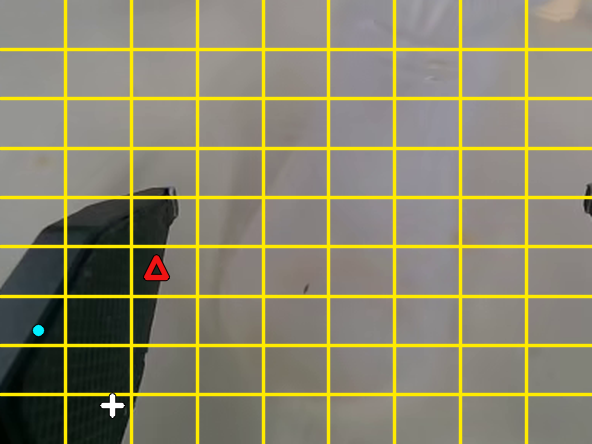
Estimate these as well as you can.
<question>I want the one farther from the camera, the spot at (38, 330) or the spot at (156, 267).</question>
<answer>The spot at (156, 267).</answer>
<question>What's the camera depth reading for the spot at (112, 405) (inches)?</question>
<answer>3.1 inches.</answer>
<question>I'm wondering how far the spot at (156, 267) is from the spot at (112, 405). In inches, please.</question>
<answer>0.9 inches.</answer>
